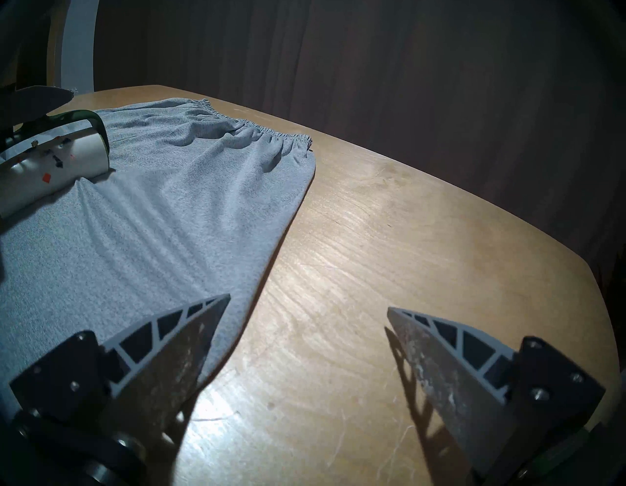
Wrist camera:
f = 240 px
The spot at pixel (288, 339) to the spot at pixel (250, 442), how far?
A. 7.8 centimetres B. 4.5 centimetres C. 13.3 centimetres
B
How much distance separates the camera from the spot at pixel (298, 307)?
A. 12.6 centimetres B. 20.9 centimetres C. 4.6 centimetres D. 7.6 centimetres
A
how much further is the spot at pixel (504, 103) than the spot at pixel (250, 442) from the cam
A. 88.1 centimetres B. 59.8 centimetres
B
